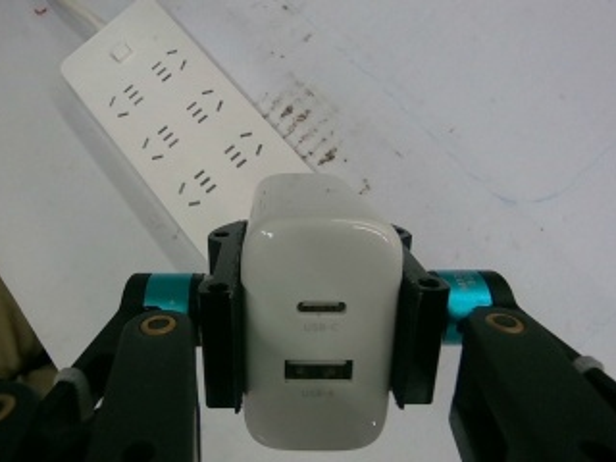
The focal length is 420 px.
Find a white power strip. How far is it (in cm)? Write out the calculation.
Location: (191, 135)
Opposite edges: (131, 162), (228, 80)
Apparent span = √((228 − 131)² + (162 − 80)²) = 127 px
True span ≈ 8.5 cm
Depth = focal length × true span ÷ apparent span = 420 × 8.5 ÷ 127 = 28.1 cm
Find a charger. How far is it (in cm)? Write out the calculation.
Location: (322, 251)
Opposite edges: (245, 311), (395, 311)
Apparent span = 395 − 245 = 150 px
True span ≈ 2.8 cm
Depth = focal length × true span ÷ apparent span = 420 × 2.8 ÷ 150 = 7.8 cm
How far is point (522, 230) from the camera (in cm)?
26.3
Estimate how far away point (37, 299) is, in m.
0.300
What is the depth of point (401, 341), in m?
0.081
